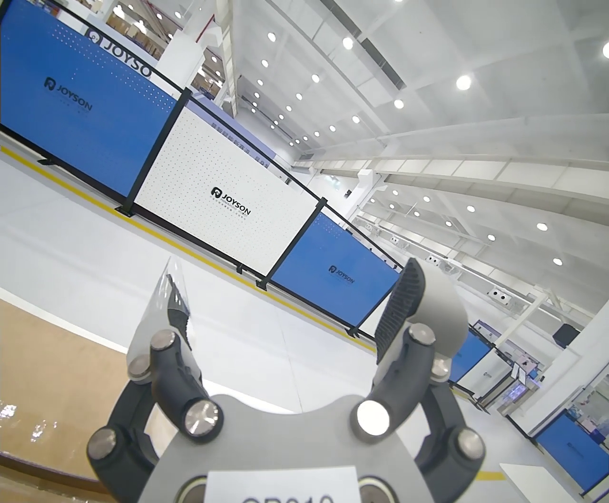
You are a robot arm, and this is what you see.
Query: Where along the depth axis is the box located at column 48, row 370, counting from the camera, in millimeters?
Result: Maybe 169 millimeters.
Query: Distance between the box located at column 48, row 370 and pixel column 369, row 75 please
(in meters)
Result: 6.452 meters
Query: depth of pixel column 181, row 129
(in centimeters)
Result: Its depth is about 187.3 centimeters.
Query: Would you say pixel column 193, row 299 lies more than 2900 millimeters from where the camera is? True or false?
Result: False.
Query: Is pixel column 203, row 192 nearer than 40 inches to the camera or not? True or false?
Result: False.
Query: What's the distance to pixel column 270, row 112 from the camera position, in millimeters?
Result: Approximately 6939 millimeters.
